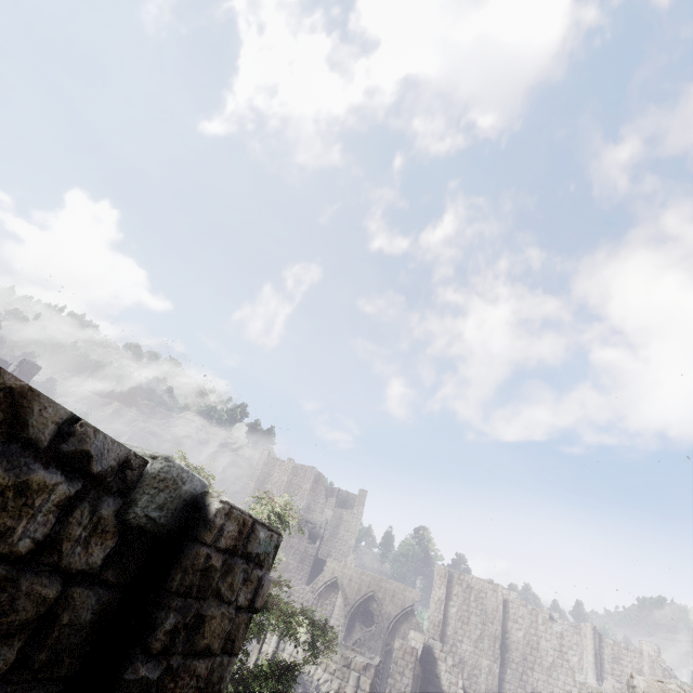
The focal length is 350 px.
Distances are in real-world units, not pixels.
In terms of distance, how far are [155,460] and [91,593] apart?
2.72 ft

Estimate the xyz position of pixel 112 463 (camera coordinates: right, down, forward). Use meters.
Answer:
(-1.52, 0.76, 2.24)

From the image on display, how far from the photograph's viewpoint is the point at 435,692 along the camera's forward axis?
23.0 m

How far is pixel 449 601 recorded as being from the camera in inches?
1324

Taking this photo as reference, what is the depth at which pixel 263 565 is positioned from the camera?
11.2 ft

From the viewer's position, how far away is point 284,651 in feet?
59.9

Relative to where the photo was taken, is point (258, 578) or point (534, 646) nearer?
point (258, 578)

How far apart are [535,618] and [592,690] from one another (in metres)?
5.29

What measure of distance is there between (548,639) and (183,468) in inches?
1625

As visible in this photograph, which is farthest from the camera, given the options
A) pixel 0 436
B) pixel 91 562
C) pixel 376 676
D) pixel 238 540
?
pixel 376 676

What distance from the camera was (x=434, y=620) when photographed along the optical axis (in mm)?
32781

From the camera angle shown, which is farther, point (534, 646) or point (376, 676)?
point (534, 646)

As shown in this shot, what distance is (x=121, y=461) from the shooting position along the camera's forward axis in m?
2.30

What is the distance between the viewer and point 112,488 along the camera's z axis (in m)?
2.25

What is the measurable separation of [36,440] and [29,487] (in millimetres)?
250

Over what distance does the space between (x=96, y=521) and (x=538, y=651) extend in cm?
4151

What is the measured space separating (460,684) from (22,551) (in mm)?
31340

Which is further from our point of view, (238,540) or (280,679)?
(280,679)

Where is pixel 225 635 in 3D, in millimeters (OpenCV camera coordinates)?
(-1027, 2455, 2947)

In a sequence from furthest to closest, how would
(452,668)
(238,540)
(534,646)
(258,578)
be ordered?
(534,646) → (452,668) → (258,578) → (238,540)

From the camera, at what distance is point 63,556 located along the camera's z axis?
79.0 inches

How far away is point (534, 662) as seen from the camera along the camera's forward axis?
2947 centimetres

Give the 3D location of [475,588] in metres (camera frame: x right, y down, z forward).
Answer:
(12.57, 23.51, 33.66)
